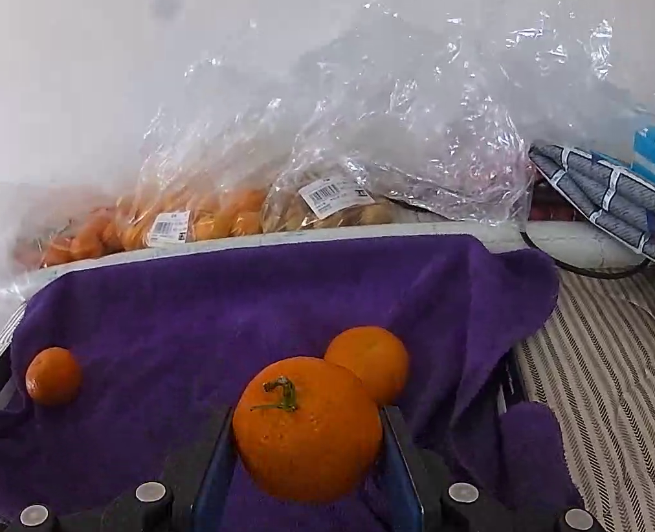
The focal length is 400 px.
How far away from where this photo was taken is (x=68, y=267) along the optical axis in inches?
12.65

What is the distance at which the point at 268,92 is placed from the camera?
360 mm

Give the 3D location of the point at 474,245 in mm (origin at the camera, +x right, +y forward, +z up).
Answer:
(87, 227, 14)

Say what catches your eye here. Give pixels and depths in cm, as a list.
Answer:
- green stem (289, 400): 9.6 cm

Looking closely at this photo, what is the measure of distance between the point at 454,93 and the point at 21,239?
1.378 feet

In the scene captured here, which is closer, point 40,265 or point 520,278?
point 520,278

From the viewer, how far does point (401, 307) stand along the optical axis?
0.219m

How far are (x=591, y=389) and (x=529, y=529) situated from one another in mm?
142

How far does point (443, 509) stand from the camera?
2.70 inches

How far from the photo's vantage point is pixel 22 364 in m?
0.221

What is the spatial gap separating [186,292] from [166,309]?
0.066ft

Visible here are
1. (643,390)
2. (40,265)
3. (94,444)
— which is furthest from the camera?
(40,265)

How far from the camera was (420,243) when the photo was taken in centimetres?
24.0

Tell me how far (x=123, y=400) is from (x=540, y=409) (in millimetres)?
217

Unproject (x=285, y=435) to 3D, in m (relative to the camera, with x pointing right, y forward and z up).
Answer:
(-0.010, 0.091, -0.041)

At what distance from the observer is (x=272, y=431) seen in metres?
0.092

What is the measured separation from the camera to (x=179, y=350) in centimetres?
23.5

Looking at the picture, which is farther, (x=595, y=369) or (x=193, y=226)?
(x=193, y=226)
